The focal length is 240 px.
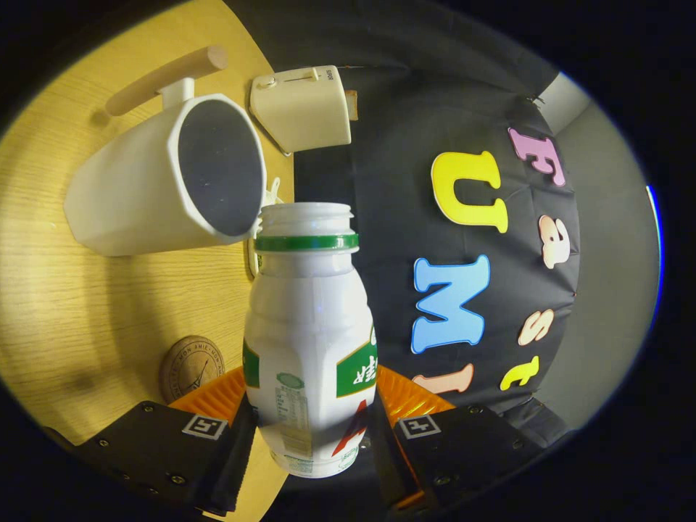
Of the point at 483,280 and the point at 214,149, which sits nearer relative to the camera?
the point at 214,149

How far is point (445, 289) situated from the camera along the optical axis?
0.755 metres

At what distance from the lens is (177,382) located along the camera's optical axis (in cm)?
13.6

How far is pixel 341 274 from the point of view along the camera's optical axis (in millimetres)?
84

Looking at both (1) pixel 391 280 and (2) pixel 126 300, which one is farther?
(1) pixel 391 280

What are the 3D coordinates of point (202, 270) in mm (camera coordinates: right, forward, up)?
(-148, 211, -10)

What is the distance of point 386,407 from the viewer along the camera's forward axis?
0.281ft

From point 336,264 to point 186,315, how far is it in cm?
17.7

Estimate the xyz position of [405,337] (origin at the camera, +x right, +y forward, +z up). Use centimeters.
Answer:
(20.4, 76.0, -29.5)

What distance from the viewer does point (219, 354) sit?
0.708 feet

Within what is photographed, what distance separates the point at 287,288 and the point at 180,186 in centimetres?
5.2

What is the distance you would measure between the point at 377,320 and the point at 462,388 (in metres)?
0.560

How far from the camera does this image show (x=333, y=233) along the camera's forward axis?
0.083m

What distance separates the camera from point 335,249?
0.264ft

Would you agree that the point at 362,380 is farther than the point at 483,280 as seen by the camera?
No

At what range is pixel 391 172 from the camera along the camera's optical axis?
0.732m

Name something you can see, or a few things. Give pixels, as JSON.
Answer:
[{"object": "light wood-grain counter", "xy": [41, 289]}, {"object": "pale wooden rod handle", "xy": [168, 77]}]

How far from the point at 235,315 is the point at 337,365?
9.42 inches
